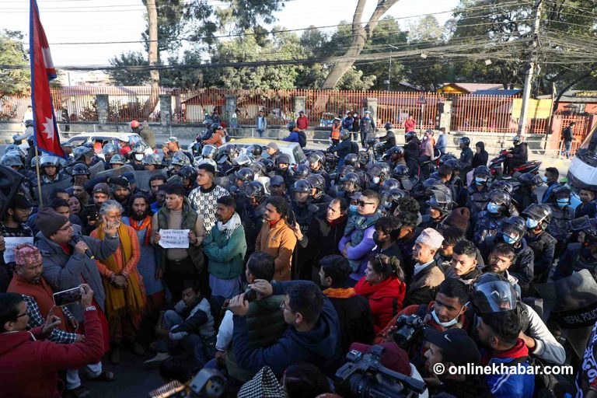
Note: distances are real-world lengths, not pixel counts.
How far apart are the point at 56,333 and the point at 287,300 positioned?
1.82m

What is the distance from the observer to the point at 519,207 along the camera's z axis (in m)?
7.43

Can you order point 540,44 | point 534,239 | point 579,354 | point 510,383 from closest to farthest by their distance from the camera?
point 510,383 < point 579,354 < point 534,239 < point 540,44

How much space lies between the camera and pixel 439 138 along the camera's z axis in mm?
15812

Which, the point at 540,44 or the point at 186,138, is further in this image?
the point at 186,138

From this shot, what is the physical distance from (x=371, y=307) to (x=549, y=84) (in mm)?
47366

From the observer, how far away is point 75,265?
405 cm

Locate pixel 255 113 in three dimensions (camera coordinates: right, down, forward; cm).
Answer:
(-254, -506, 2655)

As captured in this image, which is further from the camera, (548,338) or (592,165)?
(592,165)

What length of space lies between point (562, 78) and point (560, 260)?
1642 inches

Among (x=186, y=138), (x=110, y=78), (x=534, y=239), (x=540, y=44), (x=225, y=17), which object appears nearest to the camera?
(x=534, y=239)

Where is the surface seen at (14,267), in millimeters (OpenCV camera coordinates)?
(-2574, 616, 4082)

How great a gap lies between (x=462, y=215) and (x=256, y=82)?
26.4 meters

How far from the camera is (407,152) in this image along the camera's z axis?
10.7 m

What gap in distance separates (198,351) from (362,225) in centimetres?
218

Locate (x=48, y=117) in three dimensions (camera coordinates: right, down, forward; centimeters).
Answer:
(-309, -101, 557)

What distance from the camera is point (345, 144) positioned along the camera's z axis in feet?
38.6

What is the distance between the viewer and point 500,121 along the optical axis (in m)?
23.2

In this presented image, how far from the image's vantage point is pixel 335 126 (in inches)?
744

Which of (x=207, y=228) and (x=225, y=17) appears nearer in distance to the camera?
(x=207, y=228)

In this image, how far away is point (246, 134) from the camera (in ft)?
83.4

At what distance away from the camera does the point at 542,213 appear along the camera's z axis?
5332mm

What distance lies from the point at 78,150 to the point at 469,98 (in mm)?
19719
